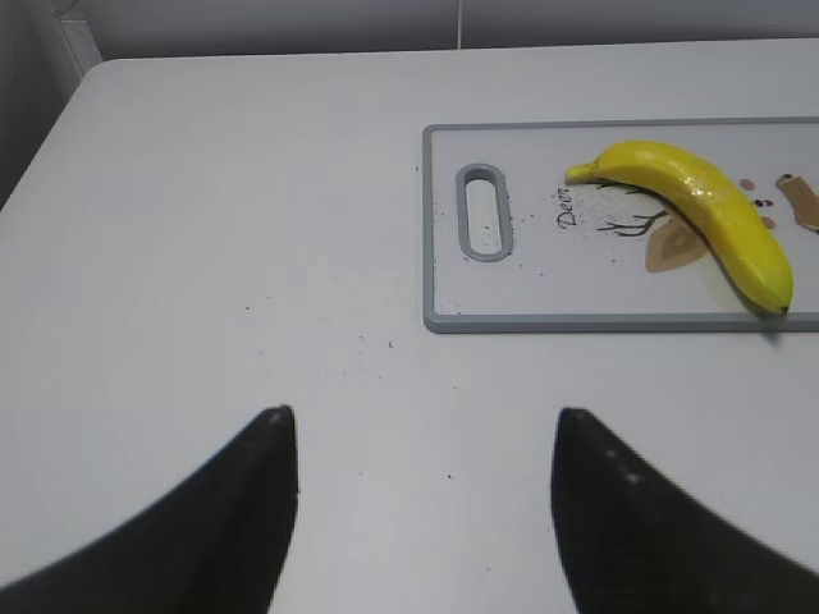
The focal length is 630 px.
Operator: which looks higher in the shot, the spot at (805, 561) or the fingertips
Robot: the fingertips
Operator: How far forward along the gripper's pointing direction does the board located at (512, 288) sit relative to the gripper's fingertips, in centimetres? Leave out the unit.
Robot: 30.7
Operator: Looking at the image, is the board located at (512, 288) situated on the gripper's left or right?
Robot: right
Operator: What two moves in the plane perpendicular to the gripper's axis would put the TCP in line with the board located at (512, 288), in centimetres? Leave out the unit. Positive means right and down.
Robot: (6.5, 8.0)
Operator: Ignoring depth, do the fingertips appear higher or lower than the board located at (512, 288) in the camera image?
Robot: lower
